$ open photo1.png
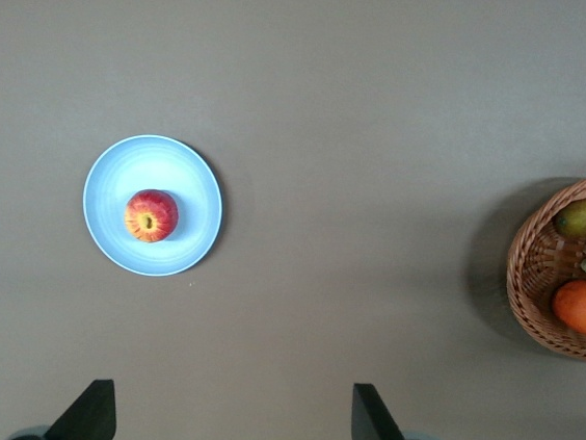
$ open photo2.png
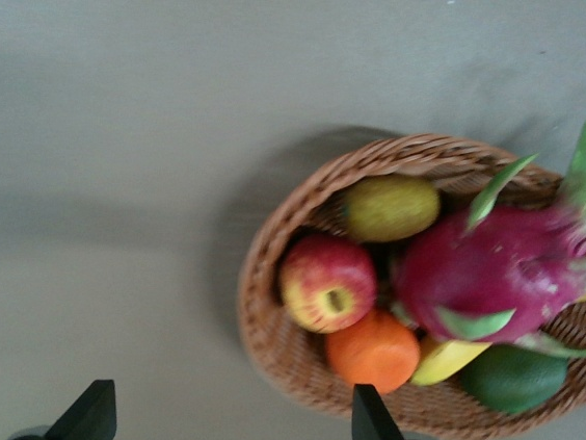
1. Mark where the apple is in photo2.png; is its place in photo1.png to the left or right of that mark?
left
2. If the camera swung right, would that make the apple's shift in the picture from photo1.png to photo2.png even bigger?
no
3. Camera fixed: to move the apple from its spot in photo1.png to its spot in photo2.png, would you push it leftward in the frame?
no
